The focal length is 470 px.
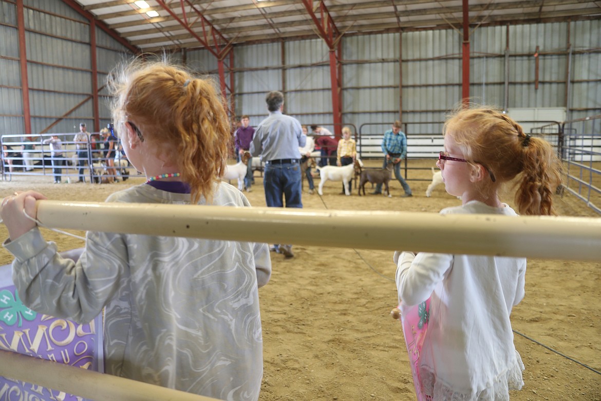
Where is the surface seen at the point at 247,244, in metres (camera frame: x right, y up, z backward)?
(-0.14, -0.11, -1.21)

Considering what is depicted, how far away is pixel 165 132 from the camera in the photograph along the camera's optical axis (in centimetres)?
110

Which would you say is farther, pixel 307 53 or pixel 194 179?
pixel 307 53

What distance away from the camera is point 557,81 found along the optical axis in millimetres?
18359

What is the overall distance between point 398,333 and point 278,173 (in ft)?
8.01

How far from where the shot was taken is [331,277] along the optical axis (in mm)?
4363

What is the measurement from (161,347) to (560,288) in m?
3.84

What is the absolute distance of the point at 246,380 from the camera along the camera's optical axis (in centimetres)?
117

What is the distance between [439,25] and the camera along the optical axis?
1847 centimetres

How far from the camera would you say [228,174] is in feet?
35.8

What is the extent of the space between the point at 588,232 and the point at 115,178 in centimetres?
1418

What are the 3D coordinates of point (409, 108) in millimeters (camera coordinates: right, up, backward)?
(4668, 3943, -20078)

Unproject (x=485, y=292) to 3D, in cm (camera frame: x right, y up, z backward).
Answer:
(47, -23, -119)

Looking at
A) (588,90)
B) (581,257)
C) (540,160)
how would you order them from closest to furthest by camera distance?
(581,257) → (540,160) → (588,90)

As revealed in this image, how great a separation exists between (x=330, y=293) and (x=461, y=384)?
276 cm

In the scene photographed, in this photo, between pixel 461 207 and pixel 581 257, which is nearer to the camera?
pixel 581 257

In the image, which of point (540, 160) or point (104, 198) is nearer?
point (540, 160)

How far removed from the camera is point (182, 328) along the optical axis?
1073 millimetres

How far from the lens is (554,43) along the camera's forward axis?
1827cm

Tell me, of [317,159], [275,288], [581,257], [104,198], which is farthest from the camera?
[317,159]

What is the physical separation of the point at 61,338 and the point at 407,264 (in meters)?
0.90

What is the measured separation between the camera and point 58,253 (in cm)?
101

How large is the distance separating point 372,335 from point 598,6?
19143 mm
